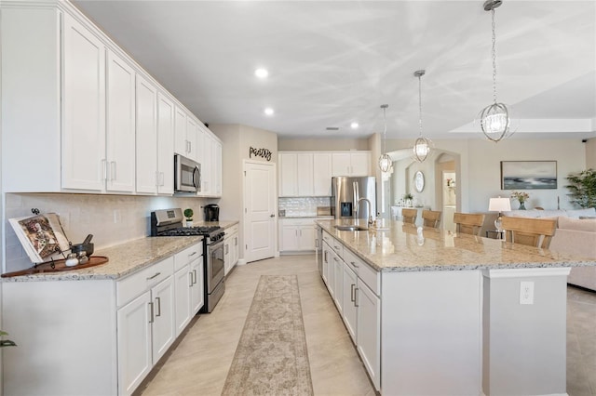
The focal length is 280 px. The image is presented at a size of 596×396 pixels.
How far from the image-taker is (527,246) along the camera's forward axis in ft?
6.67

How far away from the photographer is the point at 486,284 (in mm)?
1633

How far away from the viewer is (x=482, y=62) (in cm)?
301

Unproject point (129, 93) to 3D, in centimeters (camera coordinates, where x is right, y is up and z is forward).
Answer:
(-131, 82, 216)

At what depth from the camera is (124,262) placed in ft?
5.75

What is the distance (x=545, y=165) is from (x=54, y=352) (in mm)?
9425

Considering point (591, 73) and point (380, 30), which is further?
point (591, 73)

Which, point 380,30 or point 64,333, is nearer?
point 64,333

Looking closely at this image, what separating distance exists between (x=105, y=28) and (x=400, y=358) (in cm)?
328

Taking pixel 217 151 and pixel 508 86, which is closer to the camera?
pixel 508 86

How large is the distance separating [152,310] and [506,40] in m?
3.74

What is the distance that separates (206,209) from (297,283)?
2133mm

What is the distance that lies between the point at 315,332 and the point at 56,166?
7.72 ft

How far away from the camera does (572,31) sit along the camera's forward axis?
2.44m

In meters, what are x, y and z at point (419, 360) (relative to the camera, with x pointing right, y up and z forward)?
(0.70, -0.94, 1.60)

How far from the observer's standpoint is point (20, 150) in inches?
59.6

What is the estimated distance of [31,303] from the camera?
57.8 inches

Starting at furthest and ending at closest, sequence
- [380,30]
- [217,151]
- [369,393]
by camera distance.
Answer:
[217,151] → [380,30] → [369,393]

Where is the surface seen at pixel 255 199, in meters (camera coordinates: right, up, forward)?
(-0.86, -0.03, 5.61)

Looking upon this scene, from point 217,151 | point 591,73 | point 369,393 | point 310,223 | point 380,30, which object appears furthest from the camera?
point 310,223

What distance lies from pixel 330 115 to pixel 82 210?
152 inches

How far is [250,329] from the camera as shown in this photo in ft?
8.80

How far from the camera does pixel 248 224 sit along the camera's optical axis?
17.9 feet
